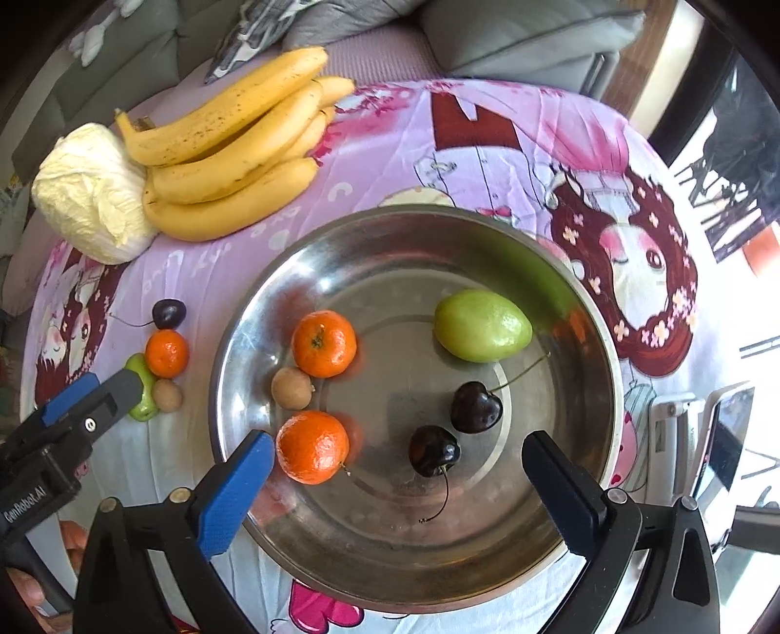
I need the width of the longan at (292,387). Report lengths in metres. 0.025
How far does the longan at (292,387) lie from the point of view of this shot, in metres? 0.160
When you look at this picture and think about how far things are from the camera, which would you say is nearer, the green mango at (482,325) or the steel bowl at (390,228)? green mango
